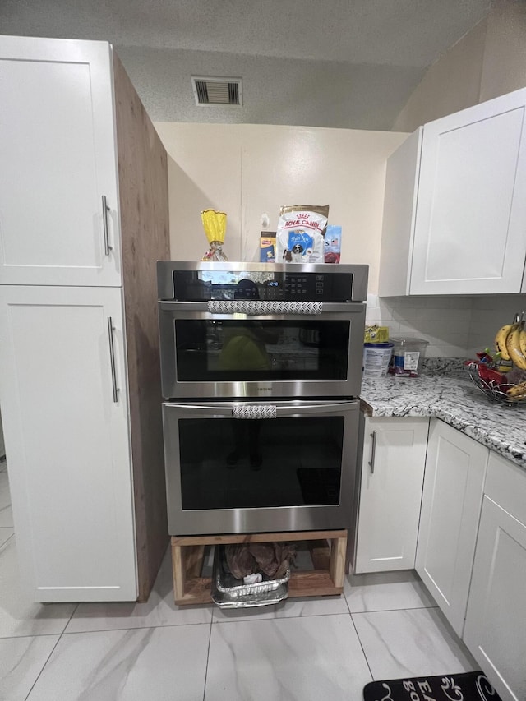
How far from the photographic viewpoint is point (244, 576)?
3.94ft

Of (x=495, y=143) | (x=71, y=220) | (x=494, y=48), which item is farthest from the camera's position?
(x=494, y=48)

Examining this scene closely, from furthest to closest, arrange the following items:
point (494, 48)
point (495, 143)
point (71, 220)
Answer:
point (494, 48)
point (495, 143)
point (71, 220)

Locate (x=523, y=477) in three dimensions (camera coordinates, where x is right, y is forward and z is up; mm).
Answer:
(698, 749, -340)

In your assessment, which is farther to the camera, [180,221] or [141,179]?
[180,221]

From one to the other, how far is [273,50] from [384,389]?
1.99m

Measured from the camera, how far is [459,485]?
3.23ft

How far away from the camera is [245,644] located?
1044mm

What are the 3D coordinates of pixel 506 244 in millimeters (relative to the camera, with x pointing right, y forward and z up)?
(992, 1135, 431)

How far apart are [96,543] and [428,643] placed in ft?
4.33

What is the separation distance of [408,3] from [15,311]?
7.26 ft

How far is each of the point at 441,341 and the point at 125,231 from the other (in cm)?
175

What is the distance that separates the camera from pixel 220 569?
1.24 m

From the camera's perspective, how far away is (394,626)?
1.11 metres

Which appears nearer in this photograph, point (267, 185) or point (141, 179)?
point (141, 179)

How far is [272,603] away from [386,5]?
2759mm

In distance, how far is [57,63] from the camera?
0.84 meters

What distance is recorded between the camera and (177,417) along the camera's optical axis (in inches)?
39.9

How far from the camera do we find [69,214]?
3.00 feet

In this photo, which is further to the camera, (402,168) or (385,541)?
(402,168)

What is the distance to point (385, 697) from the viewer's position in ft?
2.93

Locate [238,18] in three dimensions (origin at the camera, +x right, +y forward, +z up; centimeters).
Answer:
(-12, 142, 169)

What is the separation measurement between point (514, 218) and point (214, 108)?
7.11 feet
